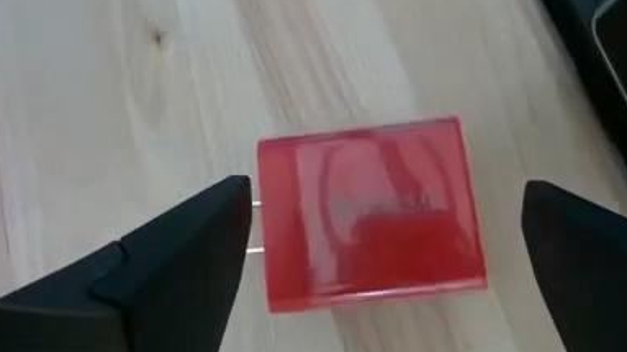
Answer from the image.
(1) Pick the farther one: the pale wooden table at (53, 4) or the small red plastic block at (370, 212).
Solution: pale wooden table
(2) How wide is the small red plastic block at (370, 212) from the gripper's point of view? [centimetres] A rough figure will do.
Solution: 6
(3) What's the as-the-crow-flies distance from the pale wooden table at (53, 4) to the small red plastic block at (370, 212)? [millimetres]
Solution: 145
